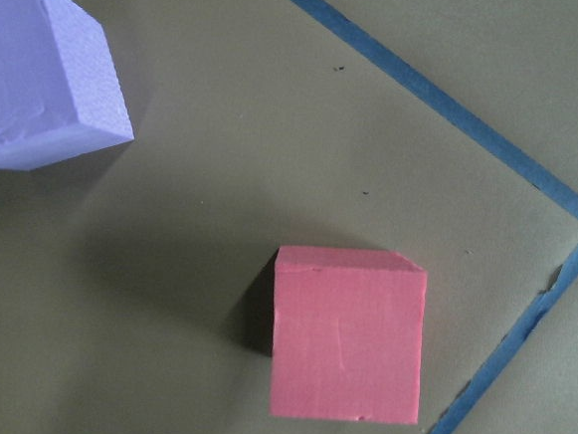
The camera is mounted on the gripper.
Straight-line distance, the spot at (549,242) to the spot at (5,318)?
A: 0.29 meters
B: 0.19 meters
A
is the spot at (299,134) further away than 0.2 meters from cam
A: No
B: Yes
B
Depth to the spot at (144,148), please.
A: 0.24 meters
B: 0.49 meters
A
